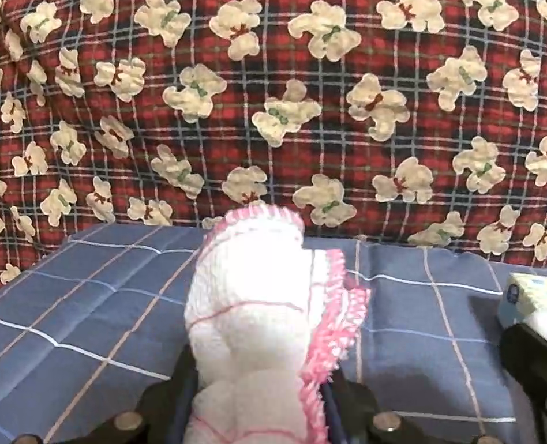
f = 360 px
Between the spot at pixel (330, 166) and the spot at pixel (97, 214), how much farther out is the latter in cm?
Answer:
11.2
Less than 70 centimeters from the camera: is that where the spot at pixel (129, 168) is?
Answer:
yes
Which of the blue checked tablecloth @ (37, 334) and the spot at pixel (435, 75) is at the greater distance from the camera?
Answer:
spot at pixel (435, 75)
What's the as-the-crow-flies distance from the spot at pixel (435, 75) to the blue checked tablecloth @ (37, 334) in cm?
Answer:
46.9
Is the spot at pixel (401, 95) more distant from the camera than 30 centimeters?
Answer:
yes
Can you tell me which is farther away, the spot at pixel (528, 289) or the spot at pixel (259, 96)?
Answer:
spot at pixel (259, 96)
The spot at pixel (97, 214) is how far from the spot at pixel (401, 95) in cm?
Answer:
46.9
